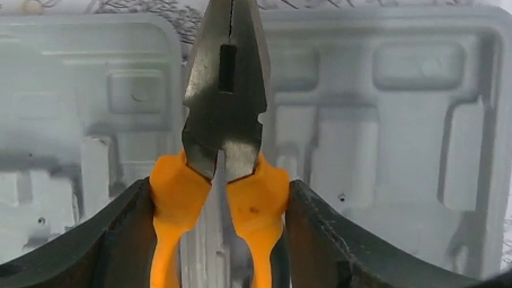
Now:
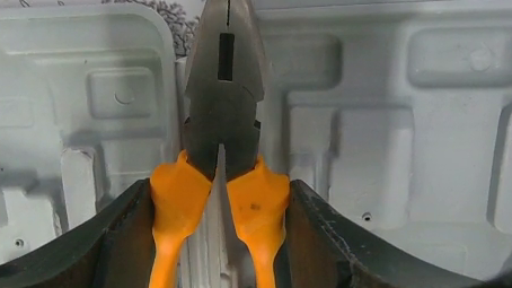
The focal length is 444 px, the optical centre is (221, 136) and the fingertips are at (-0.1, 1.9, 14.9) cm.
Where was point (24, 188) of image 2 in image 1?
[48, 171]
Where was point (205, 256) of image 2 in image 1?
[203, 236]
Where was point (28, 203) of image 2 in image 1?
[51, 184]
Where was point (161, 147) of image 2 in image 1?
[168, 139]
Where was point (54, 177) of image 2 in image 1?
[74, 164]
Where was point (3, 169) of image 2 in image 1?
[32, 155]
